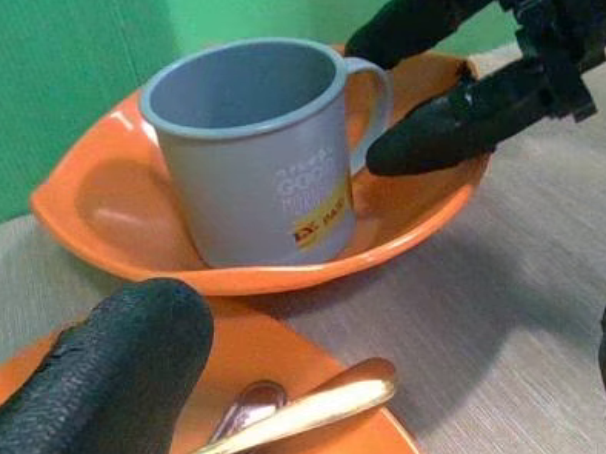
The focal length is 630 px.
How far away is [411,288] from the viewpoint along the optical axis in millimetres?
268

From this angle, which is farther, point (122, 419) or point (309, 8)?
point (309, 8)

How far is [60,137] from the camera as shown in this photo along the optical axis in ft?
1.166

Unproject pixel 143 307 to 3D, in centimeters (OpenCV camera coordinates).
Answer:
(-2.2, 1.1, 8.7)

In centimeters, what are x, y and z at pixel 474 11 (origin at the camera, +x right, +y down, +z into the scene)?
(7.6, -9.6, 27.8)

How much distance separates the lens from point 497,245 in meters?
0.280

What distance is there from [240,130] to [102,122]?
0.111 m

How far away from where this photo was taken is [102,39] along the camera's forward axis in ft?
1.109

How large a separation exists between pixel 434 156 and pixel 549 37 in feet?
0.187

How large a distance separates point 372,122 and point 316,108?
78mm

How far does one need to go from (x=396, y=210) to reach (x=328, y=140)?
0.053 metres

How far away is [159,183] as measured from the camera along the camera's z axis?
308 mm

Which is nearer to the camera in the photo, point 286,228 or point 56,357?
point 56,357

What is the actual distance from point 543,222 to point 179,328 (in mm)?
236

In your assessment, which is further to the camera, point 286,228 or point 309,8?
point 309,8

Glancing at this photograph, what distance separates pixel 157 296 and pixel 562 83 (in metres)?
0.169

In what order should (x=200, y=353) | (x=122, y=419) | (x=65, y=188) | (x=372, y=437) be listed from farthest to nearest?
(x=65, y=188), (x=372, y=437), (x=200, y=353), (x=122, y=419)

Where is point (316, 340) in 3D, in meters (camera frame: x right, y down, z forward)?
(0.005, 0.047, 0.255)

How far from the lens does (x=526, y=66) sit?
213mm

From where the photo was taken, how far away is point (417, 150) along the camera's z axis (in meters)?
0.236

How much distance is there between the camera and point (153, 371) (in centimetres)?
8.1

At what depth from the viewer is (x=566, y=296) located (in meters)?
0.253

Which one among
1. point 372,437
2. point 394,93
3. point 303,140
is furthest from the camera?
point 394,93
